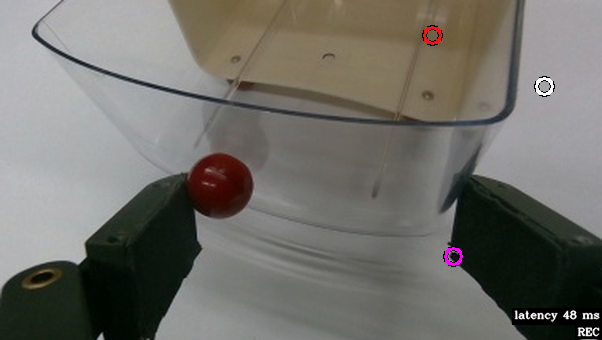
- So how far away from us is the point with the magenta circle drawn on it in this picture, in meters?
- Around 0.128 meters.
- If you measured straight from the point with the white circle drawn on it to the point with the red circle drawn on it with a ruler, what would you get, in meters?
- Around 0.062 meters.
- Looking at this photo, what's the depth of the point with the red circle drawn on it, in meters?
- Around 0.196 meters.
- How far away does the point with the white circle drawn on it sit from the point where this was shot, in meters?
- Around 0.172 meters.
